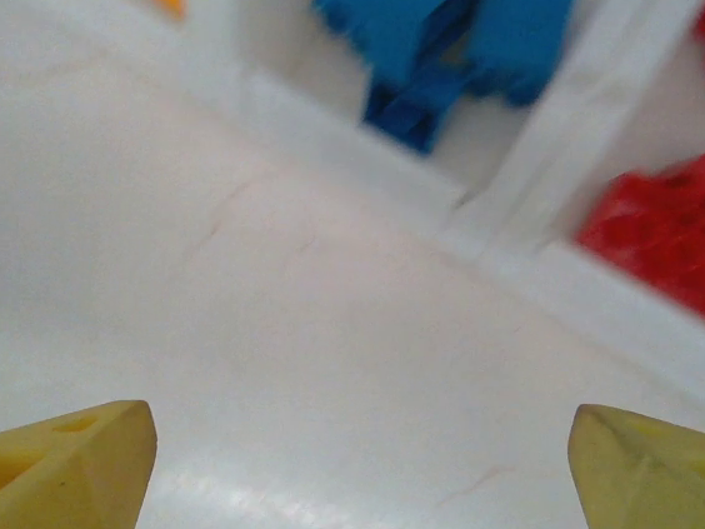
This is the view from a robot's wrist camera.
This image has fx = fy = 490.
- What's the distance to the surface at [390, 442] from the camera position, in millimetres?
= 216
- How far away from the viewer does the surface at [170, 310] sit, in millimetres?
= 234
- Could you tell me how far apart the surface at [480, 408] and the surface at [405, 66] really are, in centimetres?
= 14.0
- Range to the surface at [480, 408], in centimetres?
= 20.9
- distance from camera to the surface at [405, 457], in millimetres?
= 215
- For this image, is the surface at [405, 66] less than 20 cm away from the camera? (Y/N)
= Y.
